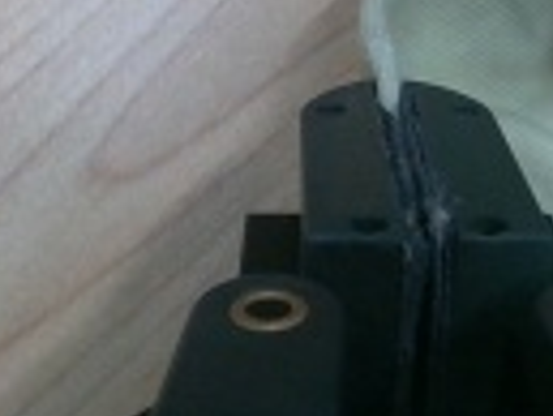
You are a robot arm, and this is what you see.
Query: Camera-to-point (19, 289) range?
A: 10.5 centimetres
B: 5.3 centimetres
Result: A
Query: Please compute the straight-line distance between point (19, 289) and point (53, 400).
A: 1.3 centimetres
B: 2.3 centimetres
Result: A
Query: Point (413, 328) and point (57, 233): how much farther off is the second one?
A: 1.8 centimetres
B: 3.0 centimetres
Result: B
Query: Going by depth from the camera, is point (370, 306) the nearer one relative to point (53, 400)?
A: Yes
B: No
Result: A
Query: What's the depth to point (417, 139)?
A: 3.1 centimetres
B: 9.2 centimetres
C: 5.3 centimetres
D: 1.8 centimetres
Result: B
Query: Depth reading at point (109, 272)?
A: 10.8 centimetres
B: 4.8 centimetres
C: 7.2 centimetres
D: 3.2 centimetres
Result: A
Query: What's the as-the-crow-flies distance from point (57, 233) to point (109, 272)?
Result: 0.8 centimetres
